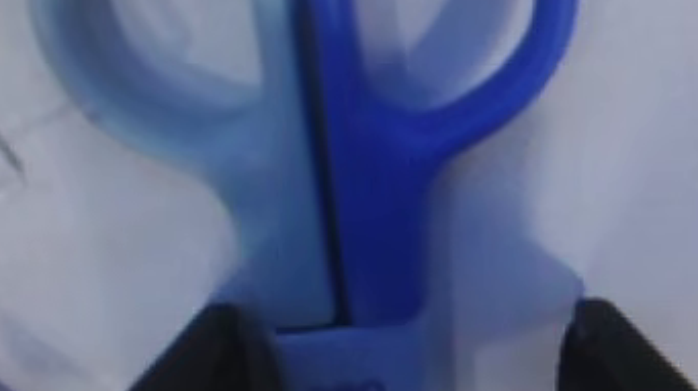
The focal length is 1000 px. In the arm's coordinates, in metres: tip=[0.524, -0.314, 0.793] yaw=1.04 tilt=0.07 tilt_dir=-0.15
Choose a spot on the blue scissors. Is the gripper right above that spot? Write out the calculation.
Blue scissors: pixel (344, 181)
Going straight down, the gripper lands at: (399, 332)
Gap right in the picture ≈ -0.007 m
Gap up in the picture ≈ 0.025 m
Picture right, in the arm's axes = (cos(yaw), sin(yaw)) = (cos(1.04), sin(1.04)) = (0.506, 0.862)
Picture up, in the arm's axes = (-sin(yaw), cos(yaw)) = (-0.862, 0.506)
Move = gap right × picture right + gap up × picture up = -0.007 × (0.506, 0.862) + 0.025 × (-0.862, 0.506) = (-0.025, 0.007) m
Target = tip + move = (0.524, -0.314) + (-0.025, 0.007) = (0.499, -0.307) m
Distance to move = √((-0.025)² + 0.007²) = 0.026 m
Lined up (within 0.02 m)? 0.026 ≥ 0.02, so no
